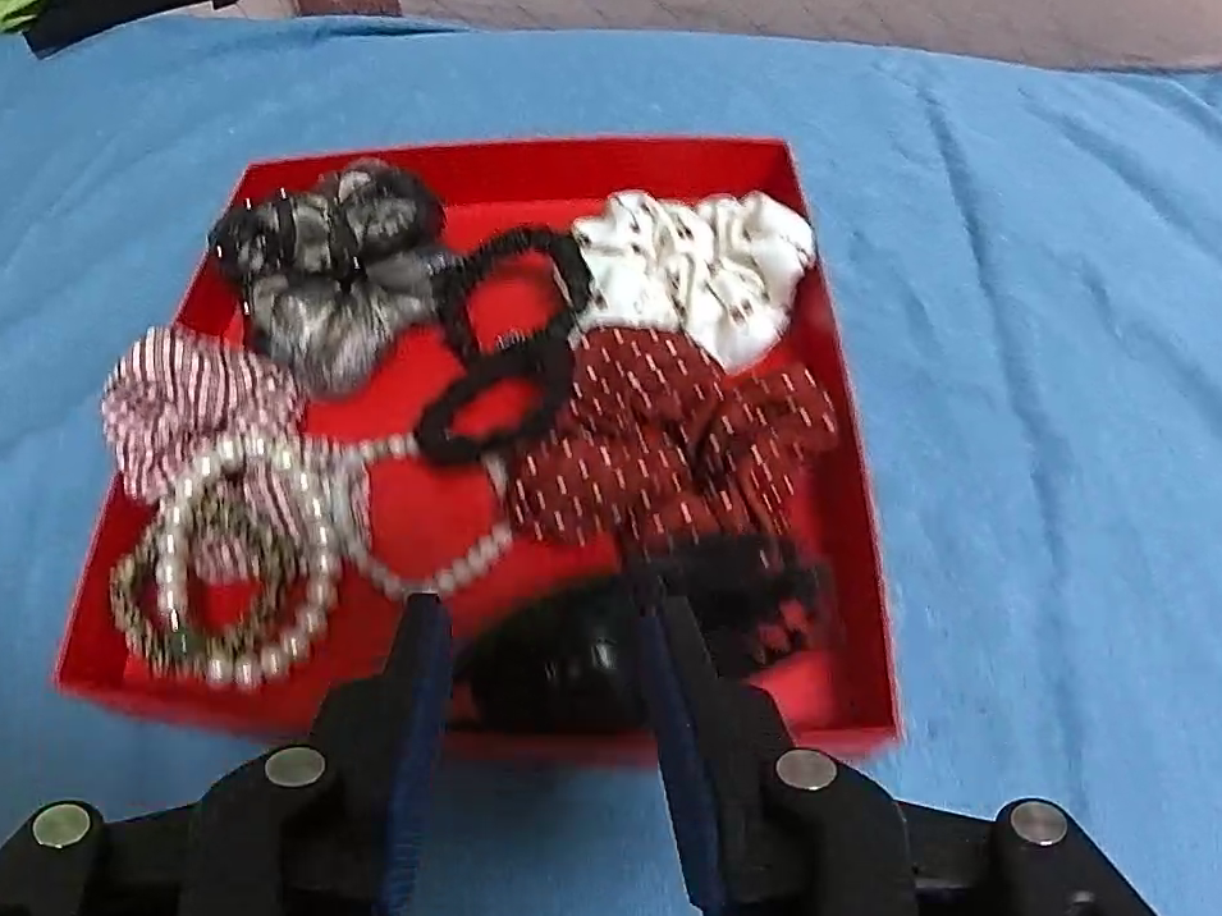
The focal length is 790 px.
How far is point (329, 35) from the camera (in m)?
0.475
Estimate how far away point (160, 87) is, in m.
0.449
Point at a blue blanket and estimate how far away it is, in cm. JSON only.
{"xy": [1148, 343], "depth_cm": 26.1}
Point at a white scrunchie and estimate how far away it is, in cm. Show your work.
Pixel: (715, 268)
Endpoints: (593, 279), (799, 281)
Size in pixels = sqrt((799 - 593)**2 + (281 - 279)**2) = 206 px
Real size ~ 7.1 cm
Depth = focal length * real size / size in pixels = 790 * 7.1 / 206 = 27.2 cm
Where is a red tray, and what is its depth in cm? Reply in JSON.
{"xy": [836, 695], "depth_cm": 20.3}
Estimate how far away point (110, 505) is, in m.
0.225
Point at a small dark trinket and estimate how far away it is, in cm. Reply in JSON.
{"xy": [558, 665], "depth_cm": 19.0}
